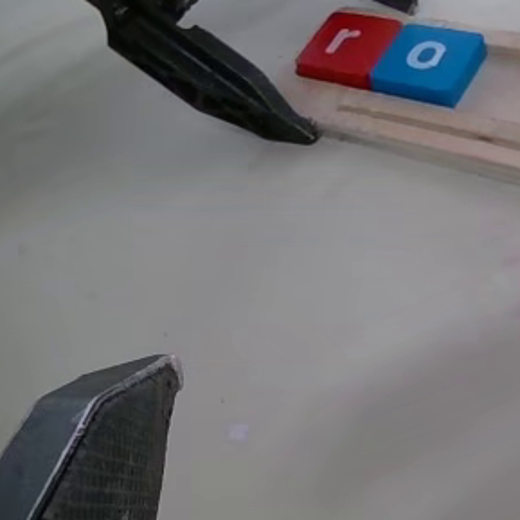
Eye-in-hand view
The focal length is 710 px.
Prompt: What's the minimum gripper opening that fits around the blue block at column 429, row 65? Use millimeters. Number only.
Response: 32

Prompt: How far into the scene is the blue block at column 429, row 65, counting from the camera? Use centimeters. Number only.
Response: 23.2

